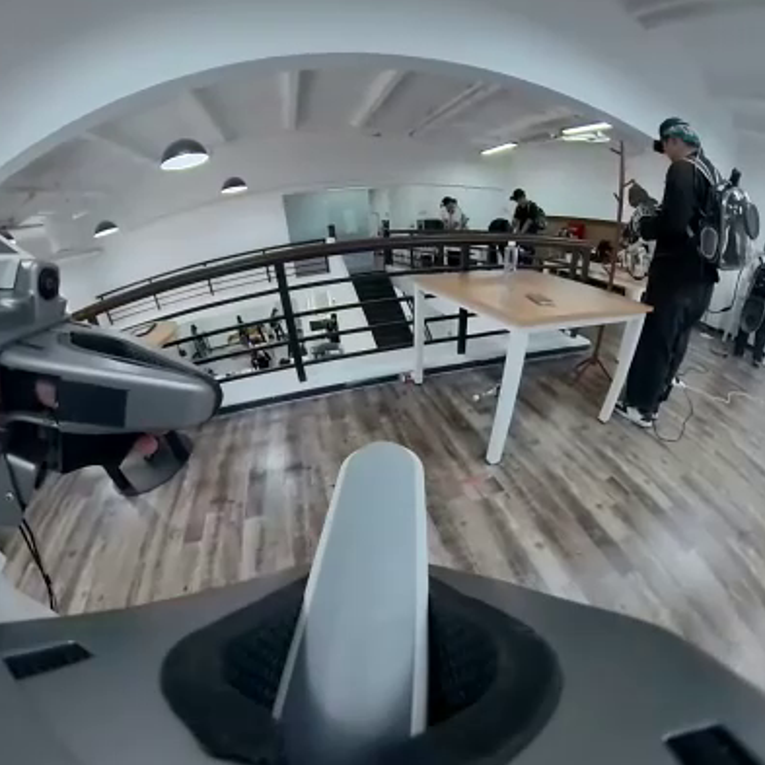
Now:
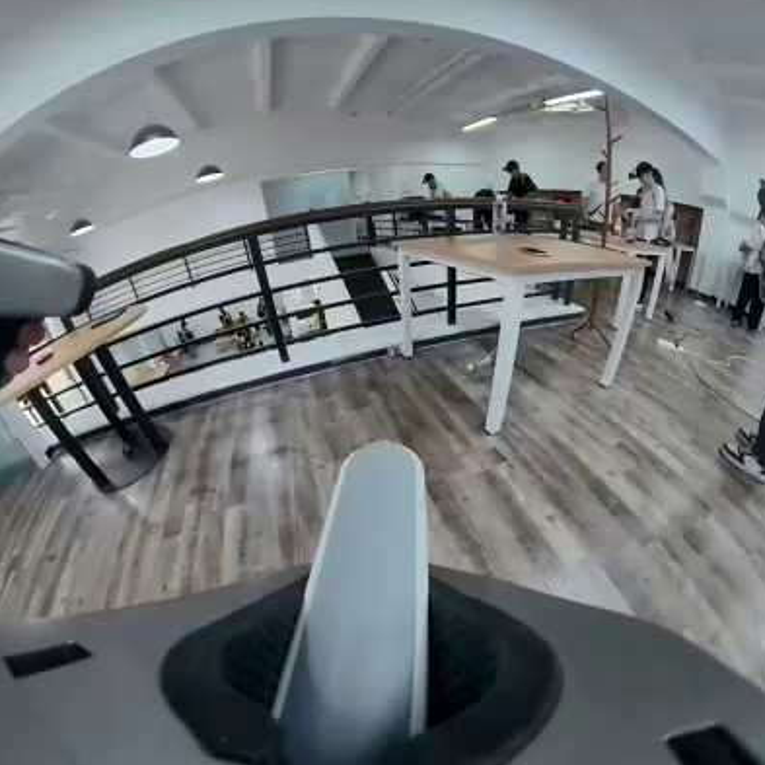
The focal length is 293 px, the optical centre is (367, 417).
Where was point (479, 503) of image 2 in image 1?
[476, 528]
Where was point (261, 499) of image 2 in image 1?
[278, 512]
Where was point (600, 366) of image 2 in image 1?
[600, 401]
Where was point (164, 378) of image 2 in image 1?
hidden
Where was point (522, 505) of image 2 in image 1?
[514, 532]
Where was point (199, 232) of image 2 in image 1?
[223, 249]
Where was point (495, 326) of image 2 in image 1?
[501, 356]
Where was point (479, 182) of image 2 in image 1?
[495, 207]
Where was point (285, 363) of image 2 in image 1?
[302, 382]
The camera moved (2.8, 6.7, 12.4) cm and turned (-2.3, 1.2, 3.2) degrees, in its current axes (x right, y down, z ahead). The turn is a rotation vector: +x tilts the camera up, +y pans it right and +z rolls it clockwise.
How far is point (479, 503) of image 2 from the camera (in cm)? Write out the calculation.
Match in image 1: (476, 528)
Lens distortion: too large to triangulate
Estimated depth: about 103.8 cm
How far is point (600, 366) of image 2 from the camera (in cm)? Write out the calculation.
Match in image 1: (600, 401)
Lens distortion: too large to triangulate
Estimated depth: about 166.3 cm
